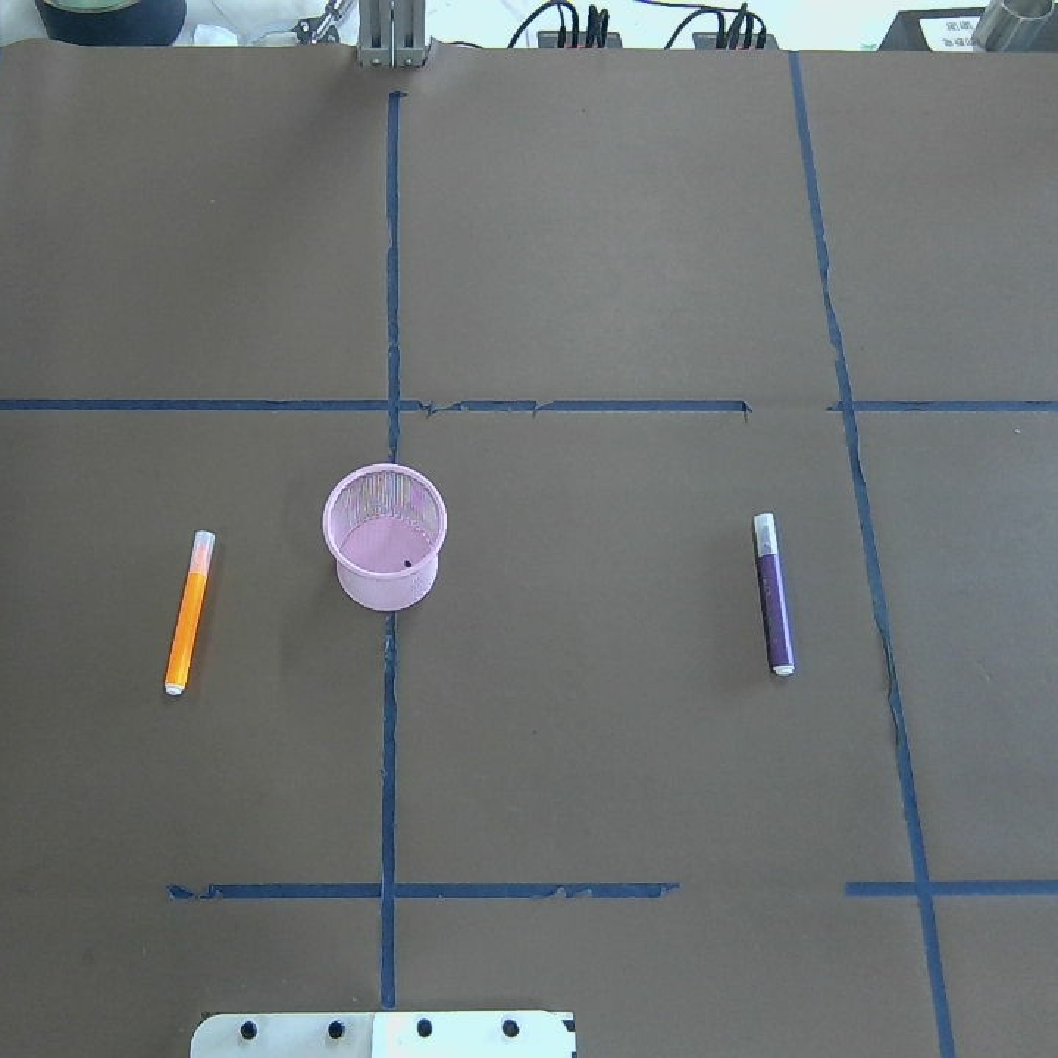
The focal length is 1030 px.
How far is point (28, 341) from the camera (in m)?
0.92
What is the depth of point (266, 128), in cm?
100.5
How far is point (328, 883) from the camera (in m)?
0.76
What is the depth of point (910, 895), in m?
0.76
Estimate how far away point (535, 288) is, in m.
0.94
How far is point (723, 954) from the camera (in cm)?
74.1
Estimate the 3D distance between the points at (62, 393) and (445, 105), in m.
0.47
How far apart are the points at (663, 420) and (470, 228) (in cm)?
26.1
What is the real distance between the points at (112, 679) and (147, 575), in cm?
8.9
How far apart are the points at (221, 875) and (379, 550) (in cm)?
27.8
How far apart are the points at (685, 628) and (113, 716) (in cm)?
45.7
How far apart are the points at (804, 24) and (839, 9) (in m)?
0.05
